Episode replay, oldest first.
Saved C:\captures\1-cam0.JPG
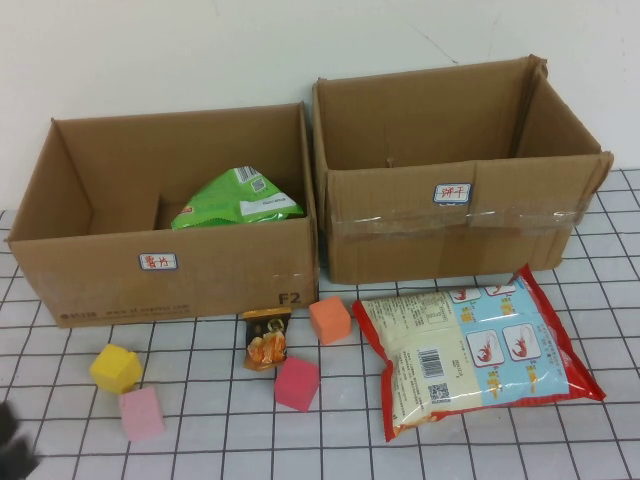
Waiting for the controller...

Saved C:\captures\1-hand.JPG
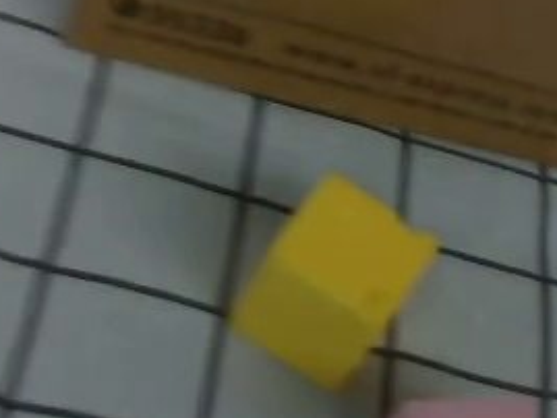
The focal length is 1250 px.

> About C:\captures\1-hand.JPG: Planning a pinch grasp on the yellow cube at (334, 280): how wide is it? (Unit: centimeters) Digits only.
3.6
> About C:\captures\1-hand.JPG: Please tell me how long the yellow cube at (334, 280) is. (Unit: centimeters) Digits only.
5.0
